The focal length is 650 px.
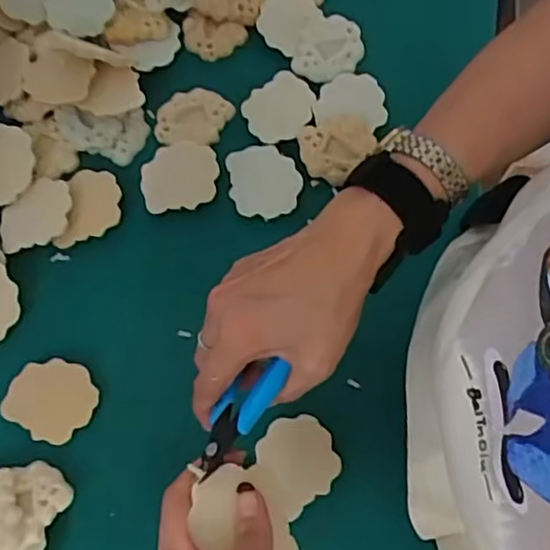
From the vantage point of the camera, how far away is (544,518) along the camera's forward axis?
0.23m

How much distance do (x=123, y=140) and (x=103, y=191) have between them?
5.0cm

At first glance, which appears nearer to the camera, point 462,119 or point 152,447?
point 462,119

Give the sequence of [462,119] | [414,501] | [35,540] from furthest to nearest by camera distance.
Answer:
[35,540] > [414,501] > [462,119]

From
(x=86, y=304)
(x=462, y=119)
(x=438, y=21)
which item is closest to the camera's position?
(x=462, y=119)

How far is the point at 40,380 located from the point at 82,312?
0.189ft

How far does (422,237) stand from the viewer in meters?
0.35

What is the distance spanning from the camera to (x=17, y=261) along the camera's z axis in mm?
513

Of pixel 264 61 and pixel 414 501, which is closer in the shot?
pixel 414 501

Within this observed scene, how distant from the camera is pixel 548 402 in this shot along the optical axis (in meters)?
0.22

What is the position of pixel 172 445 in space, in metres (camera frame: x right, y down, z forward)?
(-0.075, 0.125, 0.483)

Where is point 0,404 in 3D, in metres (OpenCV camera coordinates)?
(-0.201, 0.095, 0.485)

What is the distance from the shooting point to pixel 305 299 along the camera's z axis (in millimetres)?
343

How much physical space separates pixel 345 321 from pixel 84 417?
0.23 m

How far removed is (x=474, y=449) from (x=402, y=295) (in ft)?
0.67

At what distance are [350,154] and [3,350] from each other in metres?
0.31

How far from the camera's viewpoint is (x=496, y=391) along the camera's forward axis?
0.27m

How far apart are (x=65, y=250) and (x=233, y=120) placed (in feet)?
0.57

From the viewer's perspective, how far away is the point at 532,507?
24.4 cm

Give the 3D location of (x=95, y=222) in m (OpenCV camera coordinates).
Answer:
(-0.141, -0.042, 0.513)

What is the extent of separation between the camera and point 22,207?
1.706 feet

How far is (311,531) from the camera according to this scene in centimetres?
44.2

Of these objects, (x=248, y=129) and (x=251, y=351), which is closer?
(x=251, y=351)
